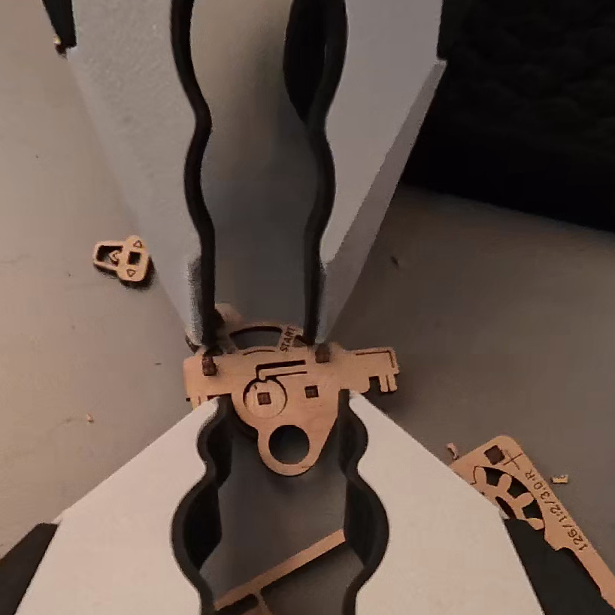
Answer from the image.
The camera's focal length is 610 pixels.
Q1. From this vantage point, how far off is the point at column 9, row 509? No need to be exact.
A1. 14 centimetres

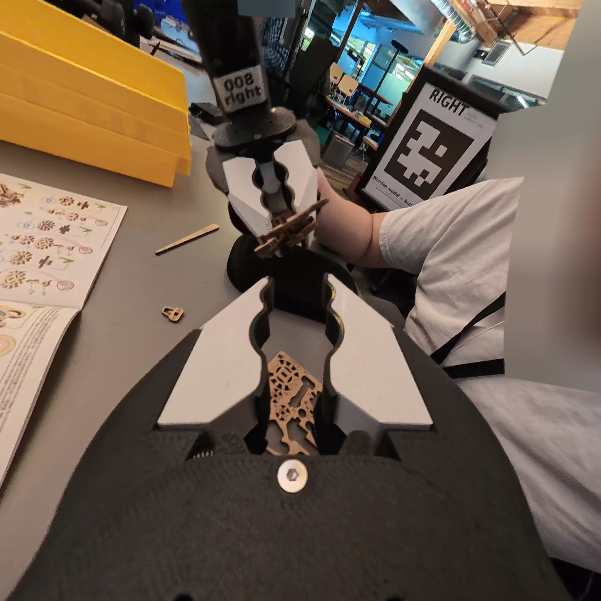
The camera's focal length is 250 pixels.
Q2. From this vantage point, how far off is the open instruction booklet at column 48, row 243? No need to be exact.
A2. 22 centimetres

